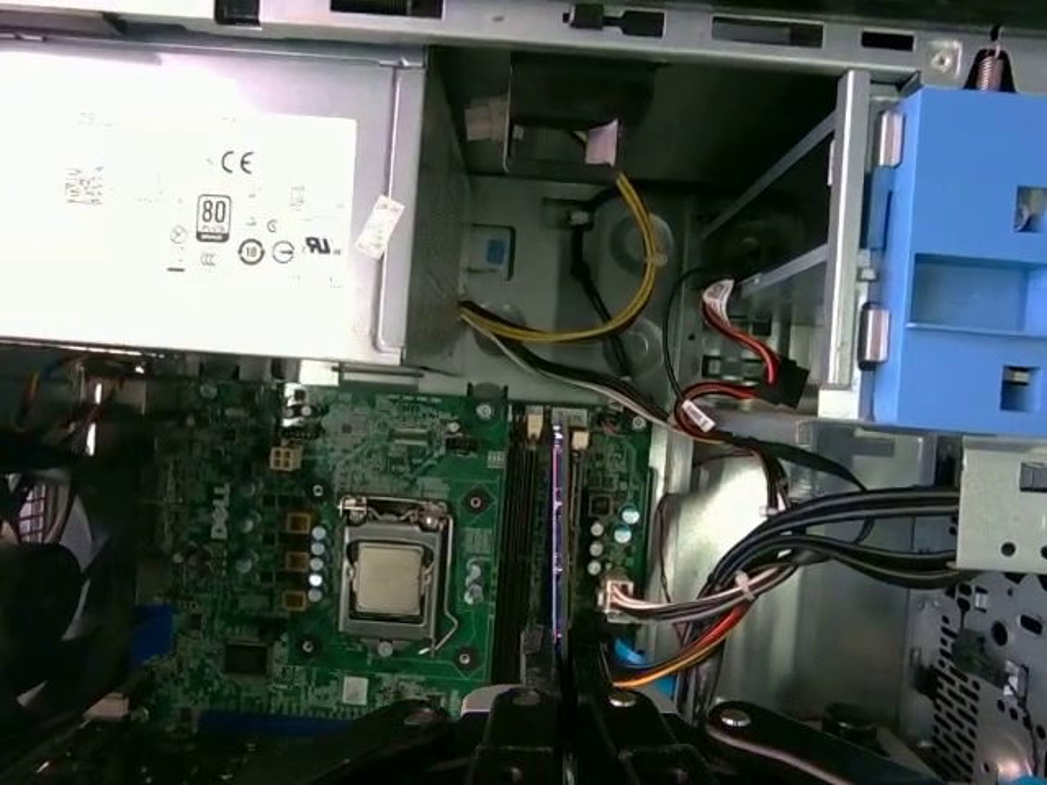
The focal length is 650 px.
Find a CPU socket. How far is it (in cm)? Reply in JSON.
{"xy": [398, 538], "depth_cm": 30.1}
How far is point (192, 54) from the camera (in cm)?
16.3
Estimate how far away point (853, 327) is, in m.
0.158
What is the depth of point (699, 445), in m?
0.319
